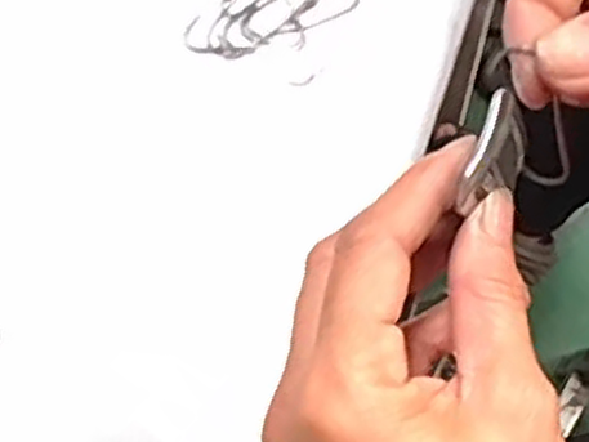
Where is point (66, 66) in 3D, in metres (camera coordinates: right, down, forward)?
(-0.092, -0.063, 0.419)

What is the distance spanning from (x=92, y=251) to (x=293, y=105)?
0.101 metres

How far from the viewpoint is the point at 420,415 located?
0.673 feet

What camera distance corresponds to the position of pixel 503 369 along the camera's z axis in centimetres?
21.5

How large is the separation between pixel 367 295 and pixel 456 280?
30 mm

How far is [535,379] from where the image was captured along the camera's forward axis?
21.5 centimetres

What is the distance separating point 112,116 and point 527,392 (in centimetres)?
24.9

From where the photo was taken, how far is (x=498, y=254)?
0.231 meters

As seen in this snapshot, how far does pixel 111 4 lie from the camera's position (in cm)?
42.1

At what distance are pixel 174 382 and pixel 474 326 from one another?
0.619 ft

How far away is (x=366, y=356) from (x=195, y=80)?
0.227m

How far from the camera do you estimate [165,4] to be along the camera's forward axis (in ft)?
1.366

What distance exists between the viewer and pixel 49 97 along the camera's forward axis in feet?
1.368

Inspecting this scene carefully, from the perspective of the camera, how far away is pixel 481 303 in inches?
8.88

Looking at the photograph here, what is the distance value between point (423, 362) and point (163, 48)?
212mm

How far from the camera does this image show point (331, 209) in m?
0.393

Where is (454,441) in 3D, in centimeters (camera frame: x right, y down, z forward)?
(3.5, 4.9, 20.5)

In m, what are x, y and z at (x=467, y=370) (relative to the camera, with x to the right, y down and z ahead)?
(0.040, 0.035, 0.218)
